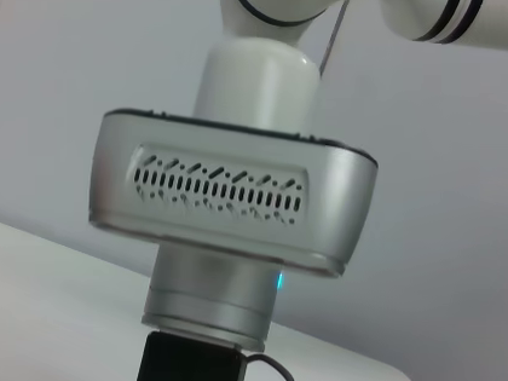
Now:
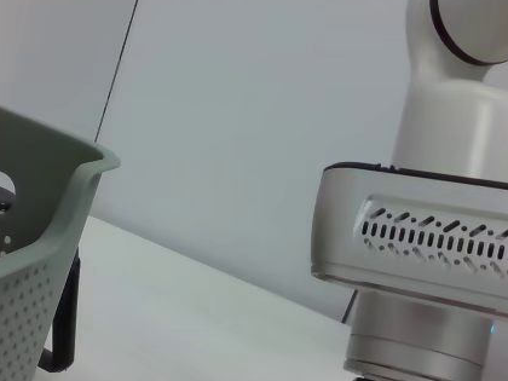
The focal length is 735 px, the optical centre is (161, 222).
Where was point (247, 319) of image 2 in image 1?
[138, 315]
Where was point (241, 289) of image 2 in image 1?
[131, 282]
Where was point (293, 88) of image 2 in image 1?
[174, 69]
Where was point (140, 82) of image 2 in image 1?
[12, 65]
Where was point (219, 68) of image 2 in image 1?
[96, 48]
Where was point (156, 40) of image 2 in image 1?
[26, 19]
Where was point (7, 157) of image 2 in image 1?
out of view
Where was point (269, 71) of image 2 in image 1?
[148, 51]
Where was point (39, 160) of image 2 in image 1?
out of view
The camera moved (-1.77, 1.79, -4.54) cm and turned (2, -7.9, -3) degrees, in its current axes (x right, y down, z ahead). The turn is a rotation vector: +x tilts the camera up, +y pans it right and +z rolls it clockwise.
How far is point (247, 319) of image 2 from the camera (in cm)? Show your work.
In image 1: (138, 315)
Lens distortion: small
Without the rotation = (138, 315) rotated by (-2, 7.9, 3) degrees = (234, 343)
Shift in y = 343 - 319 = 24 px
Pixels from centre = 343 - 222 = 121 px
Depth = (focal length * move down - pixels from centre * move ahead) / shift = (735 * 1.79 - 121 * (-4.54)) / 24 = (1315.65 - (-549.34)) / 24 = 1864.99 / 24 = 77.7 cm
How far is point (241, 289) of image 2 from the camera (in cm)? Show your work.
In image 1: (131, 282)
Lens distortion: small
Without the rotation = (131, 282) rotated by (-2, 7.9, 3) degrees = (229, 309)
Shift in y = 309 - 289 = 20 px
Pixels from centre = 309 - 222 = 87 px
Depth = (focal length * move down - pixels from centre * move ahead) / shift = (735 * 1.79 - 87 * (-4.54)) / 20 = (1315.65 - (-394.98)) / 20 = 1710.63 / 20 = 85.5 cm
